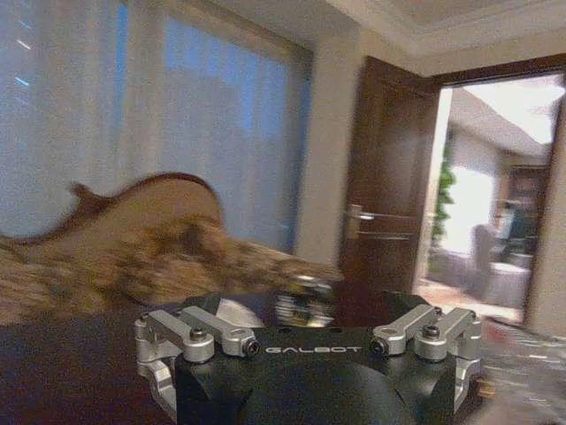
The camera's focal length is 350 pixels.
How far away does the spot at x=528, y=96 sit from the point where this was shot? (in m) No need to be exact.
It's about 2.4 meters away.

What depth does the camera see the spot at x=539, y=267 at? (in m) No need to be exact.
I'd estimate 2.3 meters.

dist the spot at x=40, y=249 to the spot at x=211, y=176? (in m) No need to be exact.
Straight line: 1.5 meters.

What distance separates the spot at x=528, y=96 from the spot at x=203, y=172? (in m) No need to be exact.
Approximately 2.4 meters.

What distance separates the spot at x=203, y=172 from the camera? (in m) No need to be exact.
It's 2.8 meters away.

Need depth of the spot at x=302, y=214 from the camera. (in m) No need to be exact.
2.9 meters from the camera.

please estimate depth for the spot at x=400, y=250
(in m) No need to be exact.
The camera is 2.7 meters from the spot at x=400, y=250.

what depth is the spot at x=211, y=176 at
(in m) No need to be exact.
The depth is 2.9 meters.

